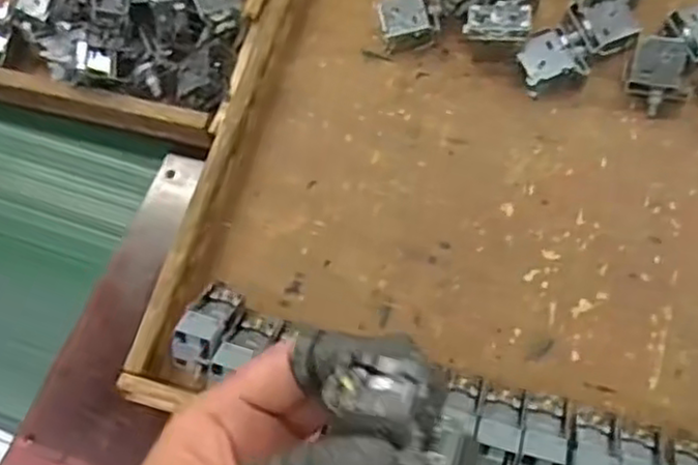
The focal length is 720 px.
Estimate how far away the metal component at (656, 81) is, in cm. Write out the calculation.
Opposite edges: (654, 34), (654, 117)
Real span: about 5.3 cm
Span in the image = 117 - 34 = 83 px
Depth = focal length * real span / span in the image = 720 * 5.3 / 83 = 46.0 cm
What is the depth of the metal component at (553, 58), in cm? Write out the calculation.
Opposite edges: (522, 72), (584, 46)
Real span: about 4.5 cm
Span in the image = sqrt((584 - 522)^2 + (72 - 46)^2) = 67 px
Depth = focal length * real span / span in the image = 720 * 4.5 / 67 = 48.4 cm
